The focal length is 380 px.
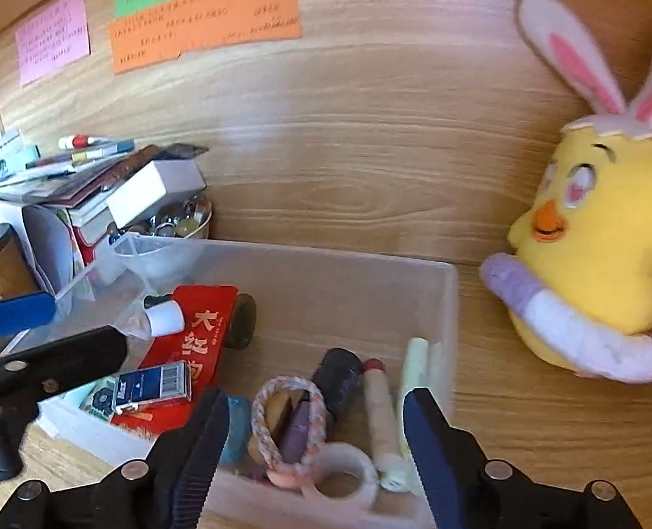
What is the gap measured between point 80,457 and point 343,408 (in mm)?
183

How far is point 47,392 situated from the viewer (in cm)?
8.7

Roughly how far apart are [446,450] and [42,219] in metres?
0.360

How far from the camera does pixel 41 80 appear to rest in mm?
332

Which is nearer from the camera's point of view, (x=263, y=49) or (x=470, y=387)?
(x=470, y=387)

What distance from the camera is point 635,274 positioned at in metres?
0.152

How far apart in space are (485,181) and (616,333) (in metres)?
0.185

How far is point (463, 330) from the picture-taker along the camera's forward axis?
0.275 metres

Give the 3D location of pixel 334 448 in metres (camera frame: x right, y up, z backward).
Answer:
(0.005, -0.091, -0.172)

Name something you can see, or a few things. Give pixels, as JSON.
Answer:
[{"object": "braided ring", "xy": [290, 424]}]

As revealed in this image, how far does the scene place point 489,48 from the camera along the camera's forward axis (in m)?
0.242

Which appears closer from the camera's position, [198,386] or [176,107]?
[198,386]

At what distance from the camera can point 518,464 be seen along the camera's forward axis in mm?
177

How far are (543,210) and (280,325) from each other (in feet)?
0.678

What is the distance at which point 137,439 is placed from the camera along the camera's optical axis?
0.129m

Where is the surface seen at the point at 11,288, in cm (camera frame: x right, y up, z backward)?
(-27.5, -1.3, -24.4)

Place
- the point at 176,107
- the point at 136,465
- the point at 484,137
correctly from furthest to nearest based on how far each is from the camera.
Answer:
the point at 176,107
the point at 484,137
the point at 136,465

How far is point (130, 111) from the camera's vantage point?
1.127ft
